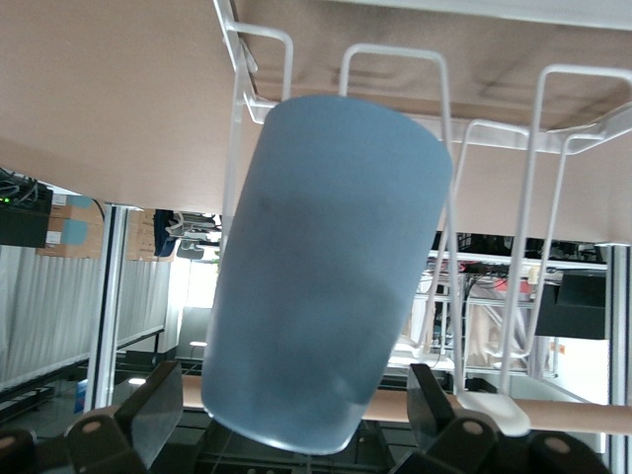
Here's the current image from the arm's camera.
**Give me the fingertip distance to the cup holder at column 444, row 129. In mm, please.**
147

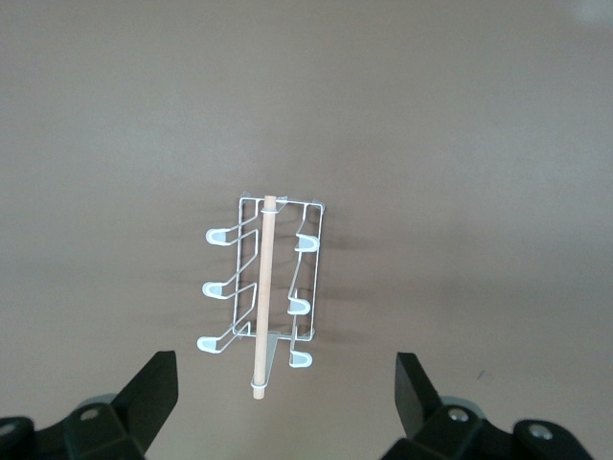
**Give me the fingertip distance to the rack at column 263, row 298. In mm, please.**
278

